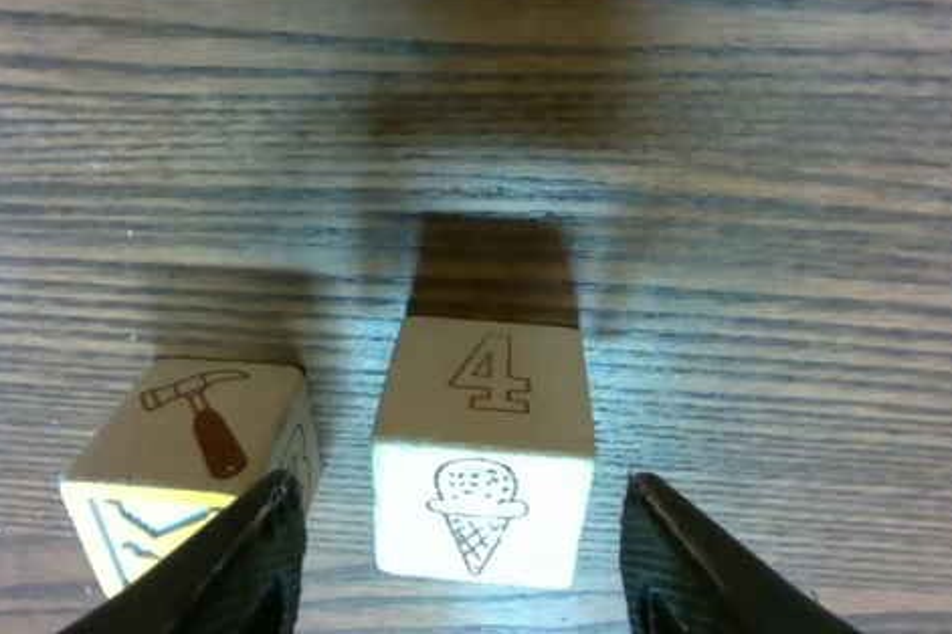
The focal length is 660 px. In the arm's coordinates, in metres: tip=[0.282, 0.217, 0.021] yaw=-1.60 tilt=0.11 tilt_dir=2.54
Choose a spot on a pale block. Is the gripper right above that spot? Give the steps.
Pale block: pixel (482, 427)
Going straight down, the gripper lands at: (457, 508)
Error right in the picture: about 0.004 m
Error up in the picture: about 0.014 m
Picture right, in the arm's axes = (cos(yaw), sin(yaw)) = (cos(-1.60), sin(-1.60)) = (-0.029, -1.000)
Picture up, in the arm's axes = (-sin(yaw), cos(yaw)) = (1.000, -0.029)
Move = error right * picture right + error up * picture up = 0.004 * (-0.029, -1.000) + 0.014 * (1.000, -0.029) = (0.014, -0.004) m
New position = tip + move = (0.282, 0.217) + (0.014, -0.004) = (0.296, 0.213) m
Distance to move = sqrt(0.014^2 + (-0.004)^2) = 0.015 m
Lined up (within 0.02 m)? 0.015 < 0.02, so yes
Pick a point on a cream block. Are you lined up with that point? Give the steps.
Cream block: pixel (193, 451)
Going straight down, the gripper lands at: (457, 508)
Error right in the picture: about -0.041 m
Error up in the picture: about 0.002 m
Picture right, in the arm's axes = (cos(yaw), sin(yaw)) = (cos(-1.60), sin(-1.60)) = (-0.029, -1.000)
Picture up, in the arm's axes = (-sin(yaw), cos(yaw)) = (1.000, -0.029)
Move = error right * picture right + error up * picture up = -0.041 * (-0.029, -1.000) + 0.002 * (1.000, -0.029) = (0.003, 0.041) m
New position = tip + move = (0.282, 0.217) + (0.003, 0.041) = (0.285, 0.258) m
Distance to move = sqrt(0.003^2 + 0.041^2) = 0.041 m
Lined up (within 0.02 m)? 0.041 >= 0.02, so no
